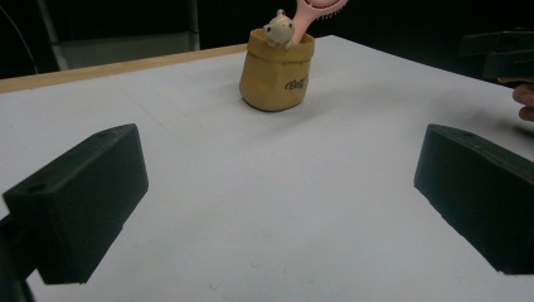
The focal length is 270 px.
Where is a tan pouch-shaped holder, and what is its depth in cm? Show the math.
Location: (273, 84)
Edge pixels: (269, 110), (280, 45)
Span in pixels = √((280 - 269)² + (110 - 45)²) = 66 px
Actual span ≈ 7.1 cm
Depth = focal length × actual span / span in pixels = 270 × 7.1 / 66 = 29.0 cm
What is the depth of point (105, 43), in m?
1.492
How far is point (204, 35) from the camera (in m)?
1.812
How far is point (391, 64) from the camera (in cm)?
53.7
